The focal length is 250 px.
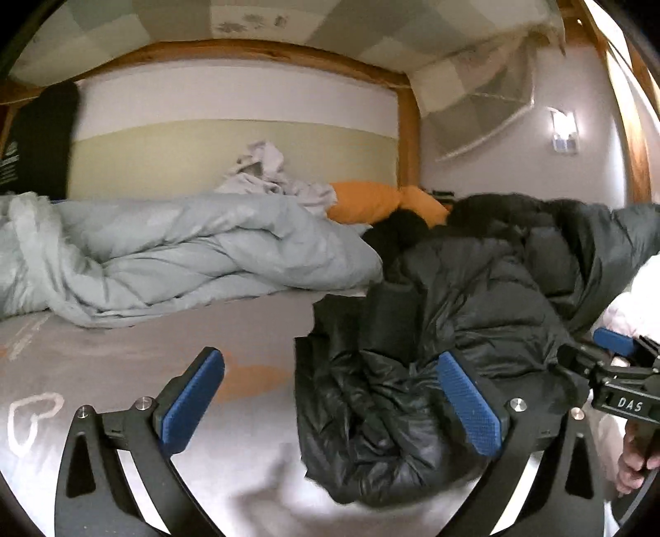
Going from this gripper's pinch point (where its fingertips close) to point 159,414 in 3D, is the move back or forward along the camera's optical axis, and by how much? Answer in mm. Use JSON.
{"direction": "back", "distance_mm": 70}

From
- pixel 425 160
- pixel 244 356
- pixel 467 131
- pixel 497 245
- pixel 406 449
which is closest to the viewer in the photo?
pixel 406 449

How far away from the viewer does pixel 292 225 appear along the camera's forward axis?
1.820 ft

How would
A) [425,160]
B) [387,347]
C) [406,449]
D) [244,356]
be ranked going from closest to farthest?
[406,449] → [387,347] → [244,356] → [425,160]

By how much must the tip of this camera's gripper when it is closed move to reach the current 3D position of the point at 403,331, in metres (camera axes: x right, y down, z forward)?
(0.047, 0.000, 0.020)

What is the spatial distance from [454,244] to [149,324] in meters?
0.49

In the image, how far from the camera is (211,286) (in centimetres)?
51.2

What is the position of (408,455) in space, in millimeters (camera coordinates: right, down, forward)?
(43, 98, 107)

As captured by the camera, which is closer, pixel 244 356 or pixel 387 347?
pixel 387 347

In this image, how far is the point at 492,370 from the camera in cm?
13.8

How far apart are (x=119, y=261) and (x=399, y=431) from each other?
596 mm

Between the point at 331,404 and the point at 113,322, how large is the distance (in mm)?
452

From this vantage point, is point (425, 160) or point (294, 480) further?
point (425, 160)

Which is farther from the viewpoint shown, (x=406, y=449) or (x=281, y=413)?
(x=281, y=413)

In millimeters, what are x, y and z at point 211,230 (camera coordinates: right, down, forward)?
(-253, -98, 504)

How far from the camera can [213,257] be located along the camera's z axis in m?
0.52

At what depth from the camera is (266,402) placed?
0.26 metres

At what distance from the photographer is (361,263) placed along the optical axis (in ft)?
2.13

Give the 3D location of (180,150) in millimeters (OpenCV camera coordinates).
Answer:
(-527, -444, 713)

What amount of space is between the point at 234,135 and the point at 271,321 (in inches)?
28.35

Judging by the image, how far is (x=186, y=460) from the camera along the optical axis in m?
0.16

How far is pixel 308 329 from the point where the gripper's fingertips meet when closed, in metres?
0.31

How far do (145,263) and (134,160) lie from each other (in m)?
0.54

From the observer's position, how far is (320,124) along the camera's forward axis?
900mm

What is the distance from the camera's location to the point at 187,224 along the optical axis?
47.7 cm

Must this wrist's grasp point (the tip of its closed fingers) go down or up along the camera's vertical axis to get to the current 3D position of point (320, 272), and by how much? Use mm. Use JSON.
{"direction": "up", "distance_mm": 41}

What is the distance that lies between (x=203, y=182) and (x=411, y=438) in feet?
3.04
